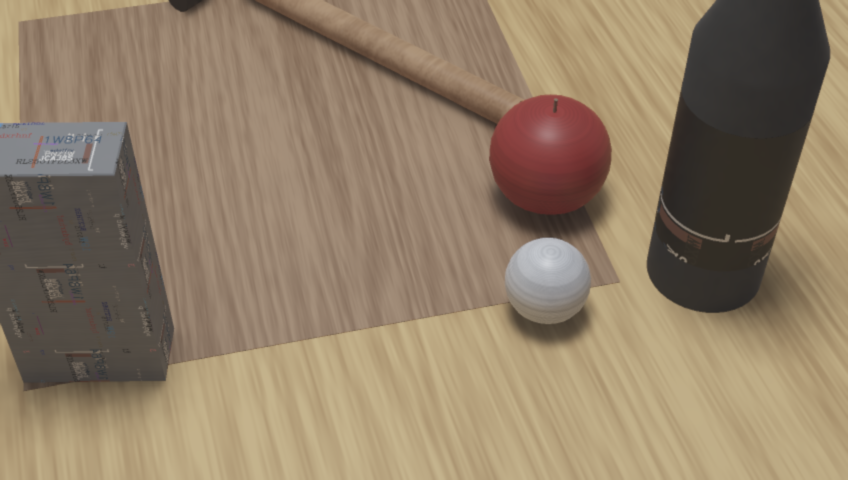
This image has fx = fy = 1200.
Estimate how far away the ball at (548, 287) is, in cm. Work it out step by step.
Physical size: about 5.3 cm
Opposite edges: (548, 238), (548, 323)
Apparent size = 323 - 238 = 85 px
Distance from the camera = focal length * physical size / apparent size = 1200 * 5.3 / 85 = 74.8 cm
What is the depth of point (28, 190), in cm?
61.9
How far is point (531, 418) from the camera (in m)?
0.72
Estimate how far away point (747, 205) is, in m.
0.71
